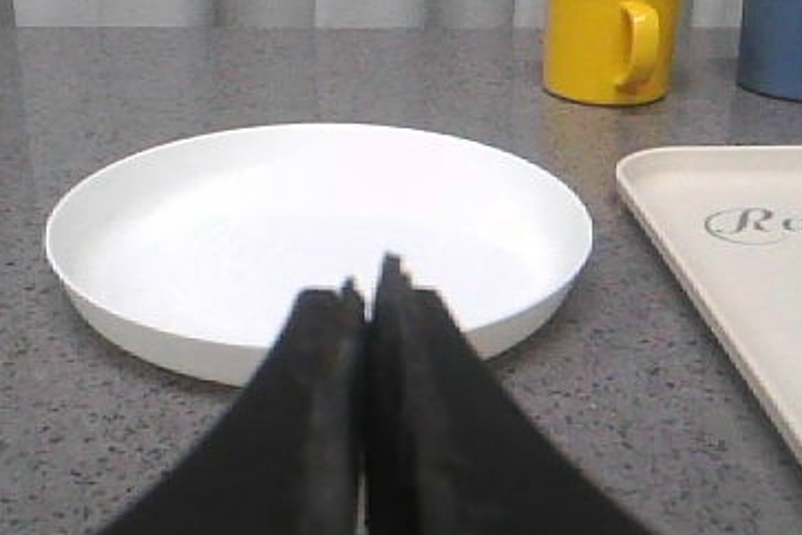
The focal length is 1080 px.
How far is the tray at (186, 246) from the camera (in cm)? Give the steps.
Physical size ≈ 17.9 cm
Edge pixels: (58, 277), (587, 216)
Apparent size = √((587 − 58)² + (277 − 216)²) = 533 px
Distance = focal length × physical size ÷ apparent size = 1080 × 17.9 ÷ 533 = 36.3 cm
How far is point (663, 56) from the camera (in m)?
0.562
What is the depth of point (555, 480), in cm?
8.0
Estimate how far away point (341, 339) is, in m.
0.108
